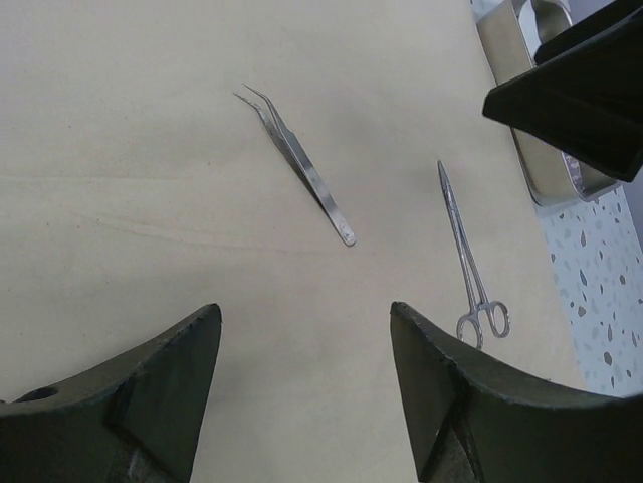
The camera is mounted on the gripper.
which one closer to camera, the spot at pixel (64, 175) or the spot at pixel (254, 297)?
The spot at pixel (64, 175) is in front.
Please compute the straight-line distance between the spot at pixel (199, 408) and the spot at pixel (202, 203).
roughly 4.5 in
Tell me the depth offset from the spot at pixel (199, 408) to the spot at pixel (281, 162).
My estimate is 4.7 in.
distance from camera to the spot at pixel (4, 258)?
Looks like 6.1 in.
The spot at pixel (202, 203) is how far from the camera?
Maybe 8.1 in.
Checking: how far is the spot at pixel (64, 175) from the spot at pixel (254, 297)?
About 4.2 in apart.
Tell me how far into the scene the spot at pixel (569, 176) sits, measured from the camera.
Looks like 15.4 in.
